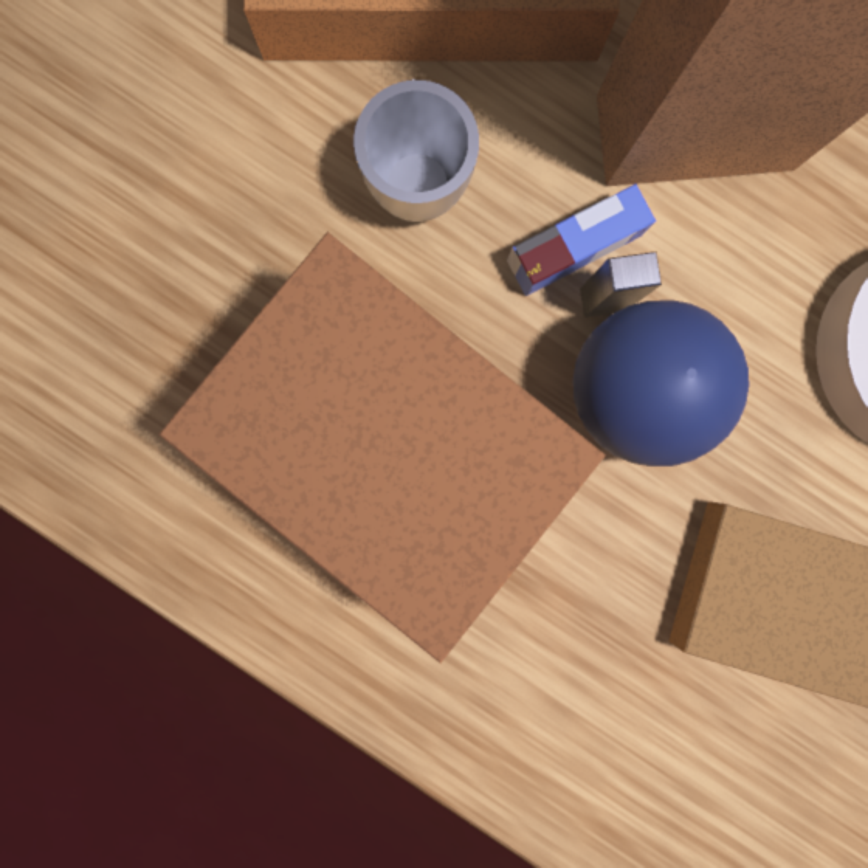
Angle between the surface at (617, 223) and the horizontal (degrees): 0
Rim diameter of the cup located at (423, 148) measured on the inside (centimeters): 4.4
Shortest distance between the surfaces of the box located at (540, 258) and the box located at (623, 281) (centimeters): 0.9
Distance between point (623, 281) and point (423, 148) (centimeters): 12.1
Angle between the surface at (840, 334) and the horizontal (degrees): 89
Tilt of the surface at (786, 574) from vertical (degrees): 90
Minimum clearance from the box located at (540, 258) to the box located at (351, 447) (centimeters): 5.3
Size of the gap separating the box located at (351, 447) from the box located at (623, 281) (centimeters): 6.3
